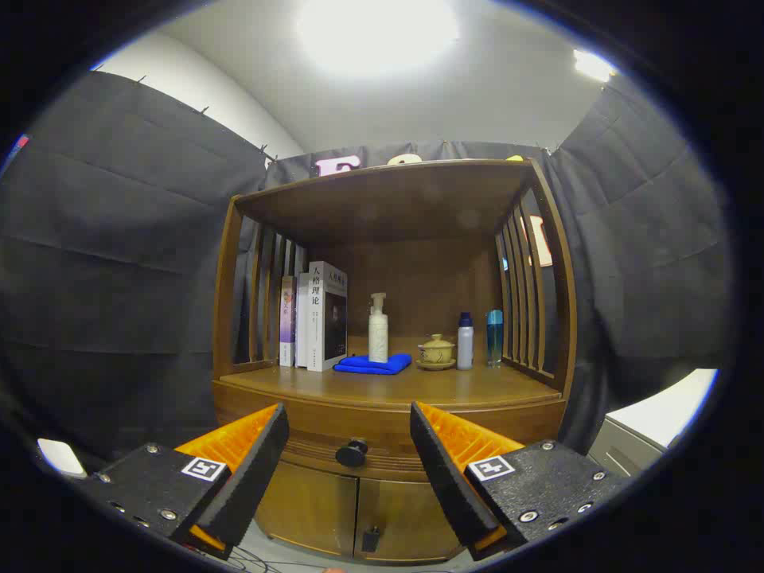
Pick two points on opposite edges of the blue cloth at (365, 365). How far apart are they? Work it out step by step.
Real size ≈ 16.8 cm
Opposite edges: (333, 367), (410, 363)
Size in the image = √((410 - 333)² + (367 - 363)²) = 77 px
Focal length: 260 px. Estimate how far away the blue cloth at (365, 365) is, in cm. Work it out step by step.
Distance from the camera = focal length × real size / size in the image = 260 × 16.8 / 77 = 56.7 cm
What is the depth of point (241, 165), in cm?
122.8
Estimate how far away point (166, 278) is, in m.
0.84
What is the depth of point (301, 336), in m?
0.56
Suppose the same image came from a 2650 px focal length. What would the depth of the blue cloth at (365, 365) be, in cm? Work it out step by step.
Distance from the camera = focal length × real size / size in the image = 2650 × 16.8 / 77 = 578.2 cm
